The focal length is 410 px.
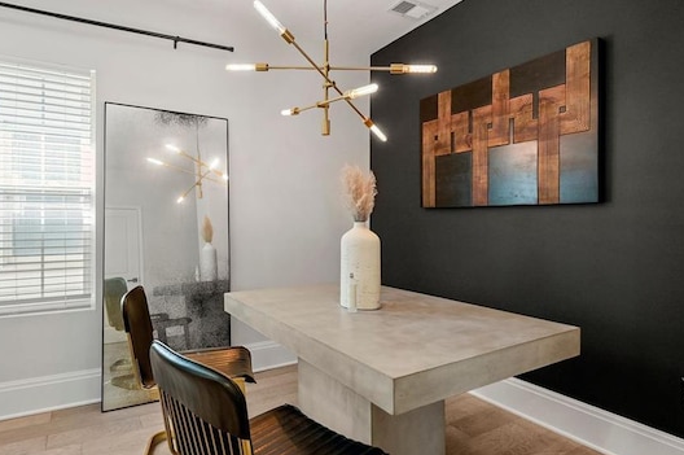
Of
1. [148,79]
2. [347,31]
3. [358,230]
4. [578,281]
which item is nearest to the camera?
[358,230]

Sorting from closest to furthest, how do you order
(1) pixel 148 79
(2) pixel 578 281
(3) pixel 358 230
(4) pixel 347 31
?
(3) pixel 358 230
(2) pixel 578 281
(1) pixel 148 79
(4) pixel 347 31

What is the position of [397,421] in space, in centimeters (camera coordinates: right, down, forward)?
(22, 81, 171)

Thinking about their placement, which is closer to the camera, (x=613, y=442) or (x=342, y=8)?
(x=613, y=442)

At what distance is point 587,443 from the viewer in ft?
7.59

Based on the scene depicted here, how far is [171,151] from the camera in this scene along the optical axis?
114 inches

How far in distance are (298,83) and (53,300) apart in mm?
2496

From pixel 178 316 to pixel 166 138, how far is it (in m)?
1.31

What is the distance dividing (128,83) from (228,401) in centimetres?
266

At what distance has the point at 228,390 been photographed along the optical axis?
0.91 m

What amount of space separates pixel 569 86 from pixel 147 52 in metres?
2.76

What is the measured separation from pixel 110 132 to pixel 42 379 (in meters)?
1.67

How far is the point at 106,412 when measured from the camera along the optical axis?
252 centimetres

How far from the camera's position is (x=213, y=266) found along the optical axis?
3063 millimetres

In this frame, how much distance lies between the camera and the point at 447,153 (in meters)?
3.09

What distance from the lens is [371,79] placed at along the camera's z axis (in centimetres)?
398

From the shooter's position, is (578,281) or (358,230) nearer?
(358,230)

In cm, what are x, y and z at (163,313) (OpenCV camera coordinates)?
(-128, 61, 285)

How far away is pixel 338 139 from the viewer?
3.81 m

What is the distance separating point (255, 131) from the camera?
331cm

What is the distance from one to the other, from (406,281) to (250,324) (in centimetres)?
189

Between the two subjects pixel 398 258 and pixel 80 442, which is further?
pixel 398 258

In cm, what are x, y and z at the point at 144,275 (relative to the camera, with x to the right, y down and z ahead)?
(-139, 34, 278)
